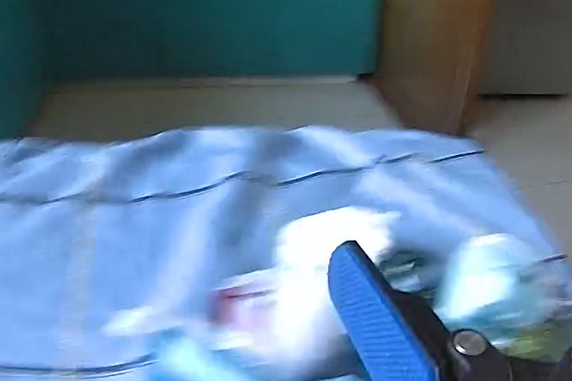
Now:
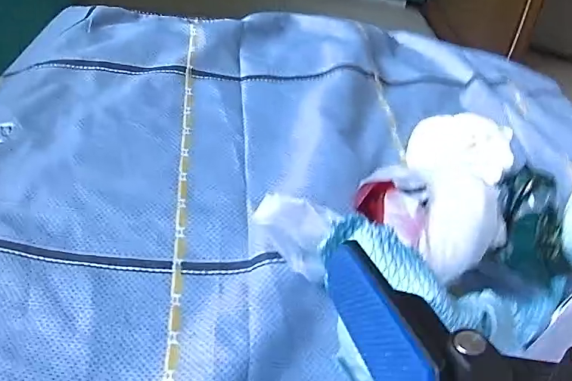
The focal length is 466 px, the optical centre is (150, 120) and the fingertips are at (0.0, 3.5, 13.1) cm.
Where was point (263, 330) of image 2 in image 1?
out of view
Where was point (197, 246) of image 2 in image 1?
[87, 353]
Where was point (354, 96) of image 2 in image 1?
[241, 203]
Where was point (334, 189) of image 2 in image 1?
[204, 296]
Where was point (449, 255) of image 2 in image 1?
[291, 351]
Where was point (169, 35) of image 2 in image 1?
[75, 166]
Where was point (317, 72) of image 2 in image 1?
[208, 185]
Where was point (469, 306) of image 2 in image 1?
out of view
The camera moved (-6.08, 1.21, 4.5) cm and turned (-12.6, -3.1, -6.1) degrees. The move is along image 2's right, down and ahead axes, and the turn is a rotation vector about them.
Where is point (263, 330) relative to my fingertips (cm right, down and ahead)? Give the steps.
In image 1: out of view, so can't triangulate
Estimated depth ≈ 19.3 cm
Right of the camera ≈ 5.1 cm
Down from the camera ≈ 9.6 cm
Offset = (right, down, depth) − fingertips = (5.1, 9.6, 19.3) − (0.0, 3.5, 13.1) = (5.1, 6.1, 6.2) cm
Between the fingers? no
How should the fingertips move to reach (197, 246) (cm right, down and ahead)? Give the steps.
In image 1: (87, 353)
Lens distortion: too large to triangulate
Estimated depth ≈ 23.5 cm
Right of the camera ≈ 2.4 cm
Down from the camera ≈ 6.6 cm
Offset = (right, down, depth) − fingertips = (2.4, 6.6, 23.5) − (0.0, 3.5, 13.1) = (2.4, 3.1, 10.4) cm
Between the fingers? no
